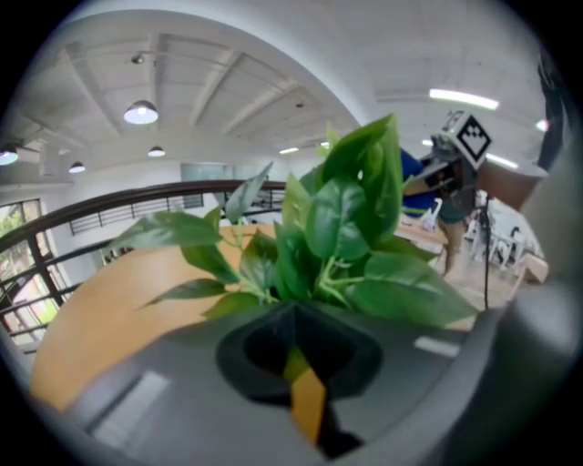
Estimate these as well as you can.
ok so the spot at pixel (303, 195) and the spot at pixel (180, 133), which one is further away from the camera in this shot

The spot at pixel (180, 133)

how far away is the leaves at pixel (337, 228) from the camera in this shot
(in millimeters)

Around 104 mm

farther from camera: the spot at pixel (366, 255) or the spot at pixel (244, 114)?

The spot at pixel (244, 114)

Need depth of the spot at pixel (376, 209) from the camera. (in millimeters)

Around 105 mm

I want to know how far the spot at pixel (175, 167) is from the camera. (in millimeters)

Around 3654 mm

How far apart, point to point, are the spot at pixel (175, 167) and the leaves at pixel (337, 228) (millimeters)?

Around 5948 mm

